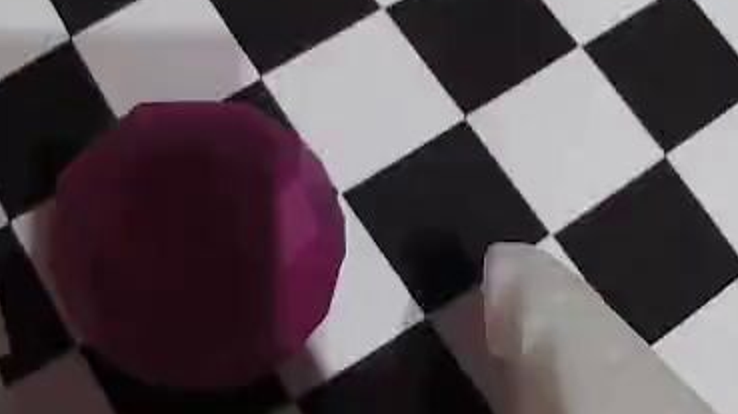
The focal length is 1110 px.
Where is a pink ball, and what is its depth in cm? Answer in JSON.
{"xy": [195, 259], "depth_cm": 11.3}
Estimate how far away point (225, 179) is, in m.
0.116
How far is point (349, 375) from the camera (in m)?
0.135
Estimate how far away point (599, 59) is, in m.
0.155
